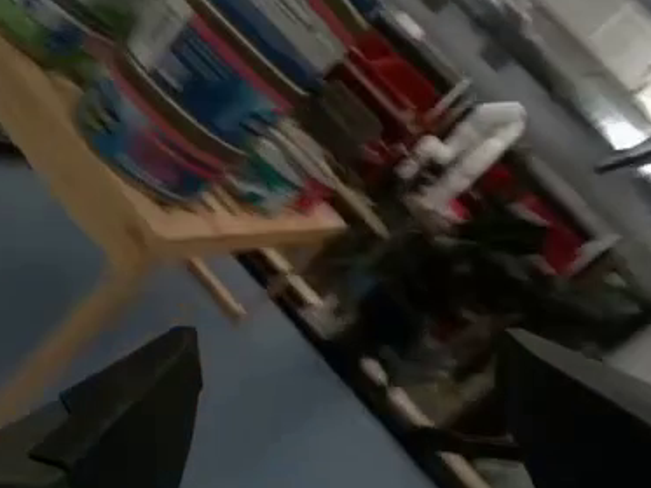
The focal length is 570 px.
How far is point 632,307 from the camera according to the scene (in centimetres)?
459.9

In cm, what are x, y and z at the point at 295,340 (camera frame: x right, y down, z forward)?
(-4.1, 13.1, 76.1)

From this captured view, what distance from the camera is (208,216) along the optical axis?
32.7 centimetres

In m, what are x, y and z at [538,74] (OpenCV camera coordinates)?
(1.636, -1.310, 4.463)

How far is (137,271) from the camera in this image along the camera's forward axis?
10.23 inches

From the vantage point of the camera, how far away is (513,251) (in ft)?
2.024

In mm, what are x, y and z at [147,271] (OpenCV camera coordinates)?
(-85, 13, 265)

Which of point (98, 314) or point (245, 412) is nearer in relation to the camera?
point (98, 314)

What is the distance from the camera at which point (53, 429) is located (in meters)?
0.065

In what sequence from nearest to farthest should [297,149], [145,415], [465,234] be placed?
[145,415] < [297,149] < [465,234]

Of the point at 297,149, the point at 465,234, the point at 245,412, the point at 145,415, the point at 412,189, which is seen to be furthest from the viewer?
the point at 412,189

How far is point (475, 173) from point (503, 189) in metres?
1.918

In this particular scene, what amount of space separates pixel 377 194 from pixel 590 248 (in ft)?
6.840

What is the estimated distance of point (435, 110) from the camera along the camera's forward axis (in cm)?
418.7

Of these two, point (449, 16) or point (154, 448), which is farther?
point (449, 16)

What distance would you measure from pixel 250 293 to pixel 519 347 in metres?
0.674

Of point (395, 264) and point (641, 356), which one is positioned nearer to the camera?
point (395, 264)

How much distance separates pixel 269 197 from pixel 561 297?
318mm

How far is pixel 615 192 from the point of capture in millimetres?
4511

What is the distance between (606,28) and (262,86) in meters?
4.585

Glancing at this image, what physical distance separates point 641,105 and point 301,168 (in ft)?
14.616

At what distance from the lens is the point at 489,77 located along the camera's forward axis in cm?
453.1

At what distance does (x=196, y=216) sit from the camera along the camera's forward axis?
311mm
